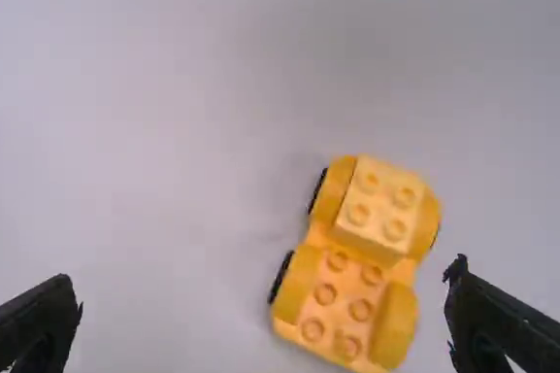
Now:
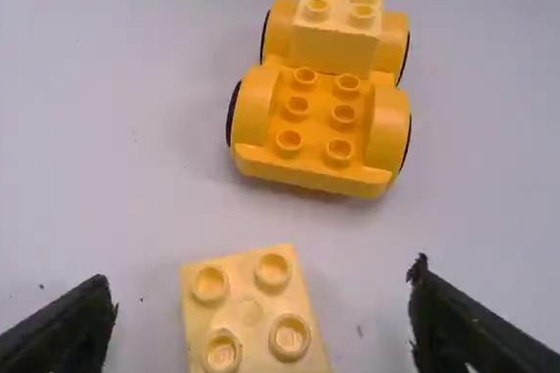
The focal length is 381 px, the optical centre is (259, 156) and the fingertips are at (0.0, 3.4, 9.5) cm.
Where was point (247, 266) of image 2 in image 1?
out of view
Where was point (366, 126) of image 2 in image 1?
[378, 324]
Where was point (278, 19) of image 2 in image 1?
[331, 190]
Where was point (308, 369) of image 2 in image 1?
out of view
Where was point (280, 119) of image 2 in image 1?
[312, 301]
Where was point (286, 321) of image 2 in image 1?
out of view
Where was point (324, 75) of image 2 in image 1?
[356, 261]
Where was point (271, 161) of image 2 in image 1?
[297, 341]
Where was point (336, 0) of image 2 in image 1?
[378, 202]
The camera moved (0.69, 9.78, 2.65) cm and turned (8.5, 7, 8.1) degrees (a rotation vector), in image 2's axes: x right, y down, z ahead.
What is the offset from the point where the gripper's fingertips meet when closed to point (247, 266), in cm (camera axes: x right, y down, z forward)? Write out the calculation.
Same point in image 1: out of view, so can't triangulate
Depth ≈ 10.1 cm
Right of the camera = (x − centre x) × depth / focal length = (247 − 259) × 10.1 / 381 = -0.3 cm
Down from the camera = (y − centre y) × depth / focal length = (266 − 156) × 10.1 / 381 = 2.9 cm
Offset = (right, down, depth) − fingertips = (-0.3, 2.9, 10.1) − (0.0, 3.4, 9.5) = (-0.3, -0.5, 0.6) cm
Would the fingertips close on that exact spot? maybe
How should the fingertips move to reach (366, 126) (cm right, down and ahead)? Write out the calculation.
Same point in image 1: (378, 324)
Lens distortion: small
With the camera's turn undone = (378, 324) rotated by (-8.5, -7, -8.1) degrees = (363, 372)
Parallax in y = 372 − 126 = 246 px
Pixels from centre = 372 − 156 = 216 px
Depth = (focal length × move down − pixels from centre × move ahead) / parallax = (381 × 9.78 − 216 × 2.65) / 246 = (3726.18 − 572.4) / 246 = 3153.78 / 246 = 12.8 cm
Right of the camera = (x − centre x) × depth / focal length = (366 − 259) × 12.8 / 381 = 3.6 cm
Down from the camera = (y − centre y) × depth / focal length = (126 − 156) × 12.8 / 381 = -1.0 cm
Offset = (right, down, depth) − fingertips = (3.6, -1.0, 12.8) − (0.0, 3.4, 9.5) = (3.6, -4.4, 3.3) cm
Would the fingertips close on that exact spot? no
